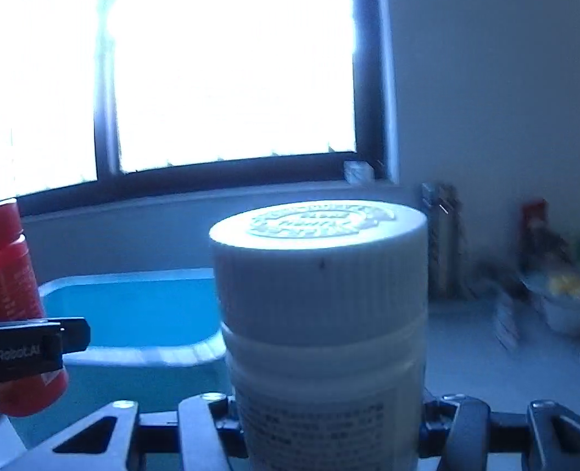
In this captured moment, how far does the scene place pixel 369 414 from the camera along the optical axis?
68 millimetres

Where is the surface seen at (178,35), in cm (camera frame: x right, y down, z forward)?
(-30.9, -54.4, 99.2)

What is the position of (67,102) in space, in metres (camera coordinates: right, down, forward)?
(-0.653, -0.402, 1.030)

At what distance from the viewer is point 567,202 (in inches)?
31.98

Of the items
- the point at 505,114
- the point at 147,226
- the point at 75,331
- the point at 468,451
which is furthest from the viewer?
the point at 147,226

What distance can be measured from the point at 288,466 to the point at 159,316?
0.468m

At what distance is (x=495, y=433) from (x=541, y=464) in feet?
0.067

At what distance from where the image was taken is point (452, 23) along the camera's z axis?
30.22 inches

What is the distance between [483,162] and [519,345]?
16.90 inches

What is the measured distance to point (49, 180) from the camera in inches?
42.52

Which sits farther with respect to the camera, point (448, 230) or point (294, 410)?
point (448, 230)

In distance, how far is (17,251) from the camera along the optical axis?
161 mm

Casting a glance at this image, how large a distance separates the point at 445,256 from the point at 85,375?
708 mm

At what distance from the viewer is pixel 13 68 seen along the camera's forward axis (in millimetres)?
1032

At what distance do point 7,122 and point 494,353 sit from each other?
4.768 ft

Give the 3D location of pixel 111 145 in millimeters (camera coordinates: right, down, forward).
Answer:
(-480, -249, 1011)

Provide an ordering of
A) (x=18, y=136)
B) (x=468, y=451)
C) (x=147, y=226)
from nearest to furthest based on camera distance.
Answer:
(x=468, y=451), (x=147, y=226), (x=18, y=136)

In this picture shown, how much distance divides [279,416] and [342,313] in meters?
0.024

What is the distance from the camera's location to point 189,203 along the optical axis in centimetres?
90.2

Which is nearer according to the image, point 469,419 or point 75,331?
point 469,419

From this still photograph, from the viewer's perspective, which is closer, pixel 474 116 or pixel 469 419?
pixel 469 419

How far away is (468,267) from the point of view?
2.697 ft

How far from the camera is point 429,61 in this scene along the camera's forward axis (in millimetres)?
791
